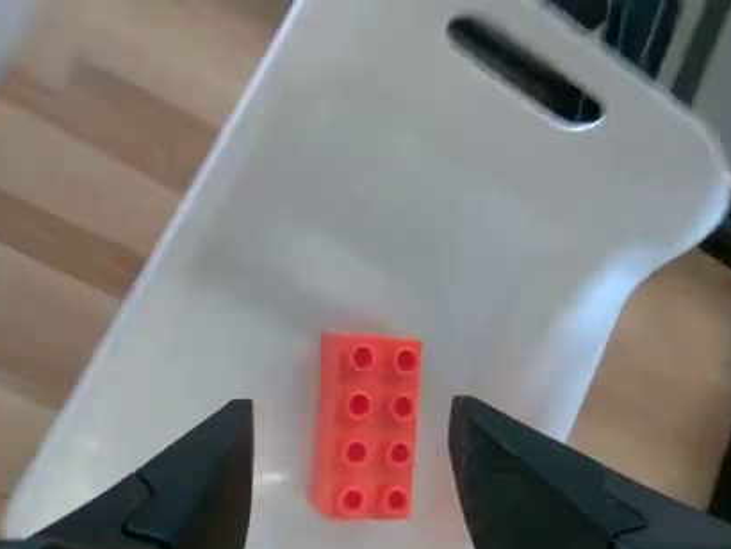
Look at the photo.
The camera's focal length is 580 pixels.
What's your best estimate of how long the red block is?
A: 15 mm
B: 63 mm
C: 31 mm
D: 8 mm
B
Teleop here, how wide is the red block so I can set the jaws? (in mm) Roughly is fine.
35 mm.
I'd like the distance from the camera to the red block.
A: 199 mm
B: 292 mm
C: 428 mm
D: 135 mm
A
